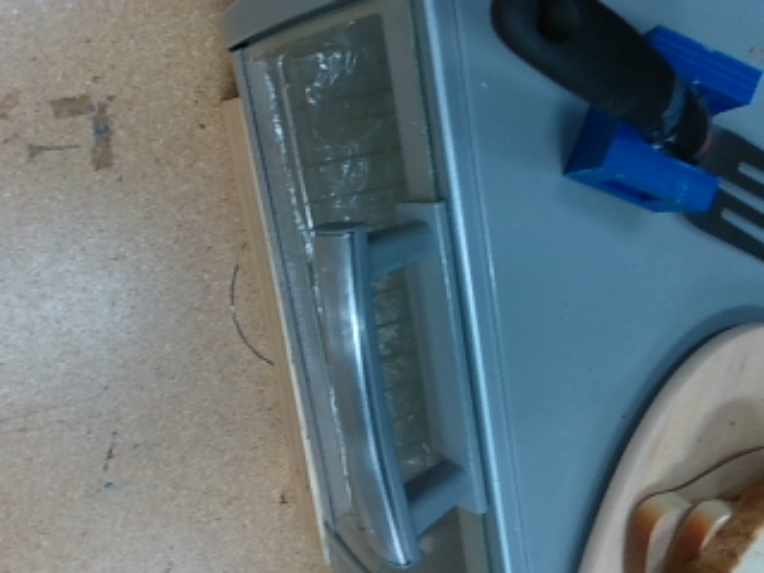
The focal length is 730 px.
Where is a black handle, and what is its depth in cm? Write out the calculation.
Pixel: (576, 41)
Endpoints: (583, 97), (629, 28)
Apparent size = sqrt((629 - 583)**2 + (97 - 28)**2) = 83 px
Physical size ~ 2.3 cm
Depth = focal length * physical size / apparent size = 730 * 2.3 / 83 = 20.2 cm
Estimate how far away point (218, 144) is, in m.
0.469
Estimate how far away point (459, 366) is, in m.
0.283
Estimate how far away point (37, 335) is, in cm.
45.0
